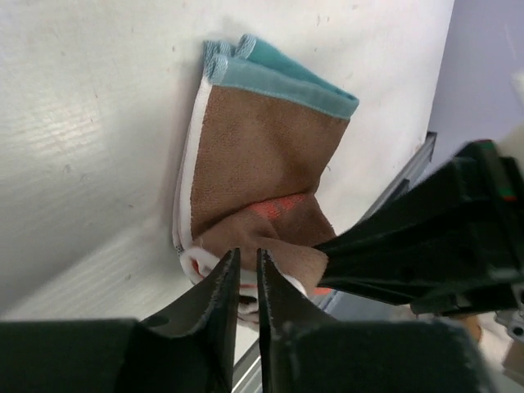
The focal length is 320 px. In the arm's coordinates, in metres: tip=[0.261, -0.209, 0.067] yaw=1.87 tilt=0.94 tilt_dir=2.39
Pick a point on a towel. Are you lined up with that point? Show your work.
Towel: pixel (270, 122)
Where the gripper would land, going straight down: (185, 220)
Gap right in the picture ≈ 0.067 m
Gap up in the picture ≈ 0.044 m
Picture right, in the arm's axes = (cos(yaw), sin(yaw)) = (cos(1.87), sin(1.87)) = (-0.295, 0.956)
Picture up, in the arm's axes = (-sin(yaw), cos(yaw)) = (-0.956, -0.295)
Move = gap right * picture right + gap up * picture up = 0.067 * (-0.295, 0.956) + 0.044 * (-0.956, -0.295) = (-0.062, 0.051) m
Goal = tip + move = (0.261, -0.209) + (-0.062, 0.051) = (0.199, -0.158) m
Distance to move = sqrt((-0.062)^2 + 0.051^2) = 0.080 m
Lined up (within 0.02 m)? 0.080 >= 0.02, so no
